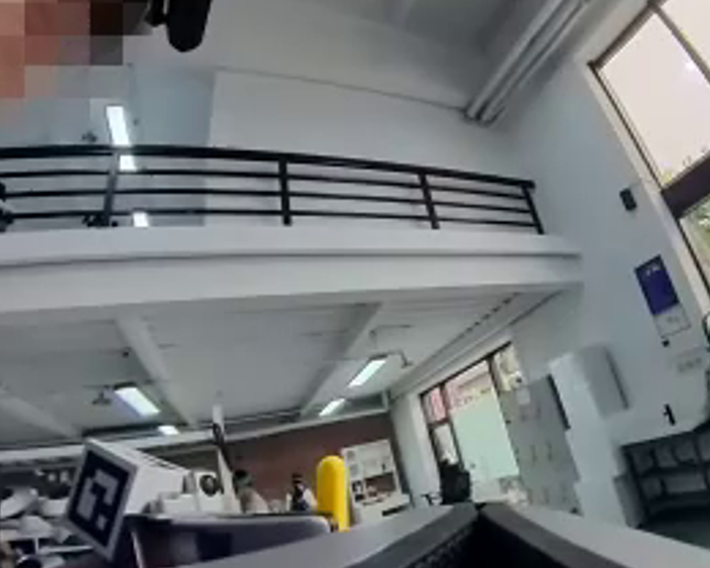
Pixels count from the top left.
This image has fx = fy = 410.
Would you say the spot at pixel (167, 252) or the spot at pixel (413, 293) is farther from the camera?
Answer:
the spot at pixel (413, 293)
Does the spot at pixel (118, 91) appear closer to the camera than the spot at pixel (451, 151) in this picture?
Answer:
no
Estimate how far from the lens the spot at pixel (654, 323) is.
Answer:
2.80 m
